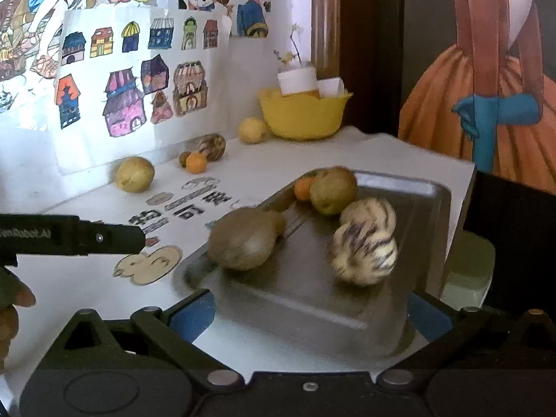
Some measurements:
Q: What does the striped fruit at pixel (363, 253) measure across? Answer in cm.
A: Approx. 5.1 centimeters
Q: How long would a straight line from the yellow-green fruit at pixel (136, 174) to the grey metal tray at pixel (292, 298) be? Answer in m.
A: Approx. 0.301 meters
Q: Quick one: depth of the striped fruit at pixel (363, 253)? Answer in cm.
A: Approx. 21.1 centimeters
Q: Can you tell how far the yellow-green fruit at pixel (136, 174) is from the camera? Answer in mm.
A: Approx. 369 millimeters
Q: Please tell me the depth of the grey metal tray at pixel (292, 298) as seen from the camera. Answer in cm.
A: Approx. 22.7 centimeters
